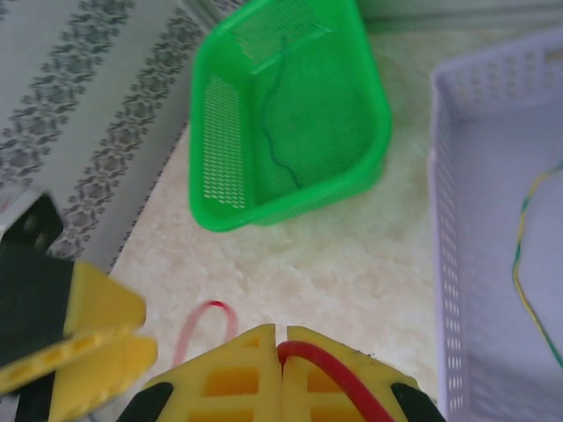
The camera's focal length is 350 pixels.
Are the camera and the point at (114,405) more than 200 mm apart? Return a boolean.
True

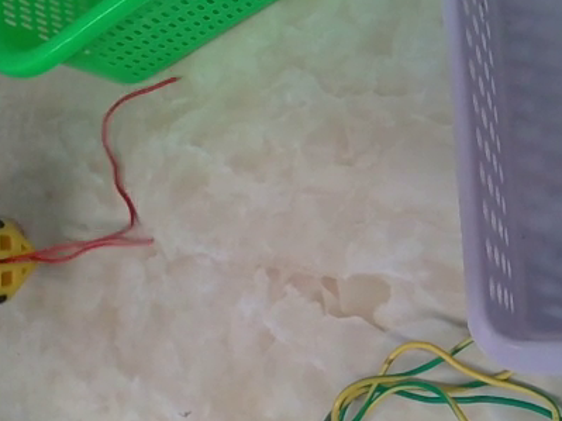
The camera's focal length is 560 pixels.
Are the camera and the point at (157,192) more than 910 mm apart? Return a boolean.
False

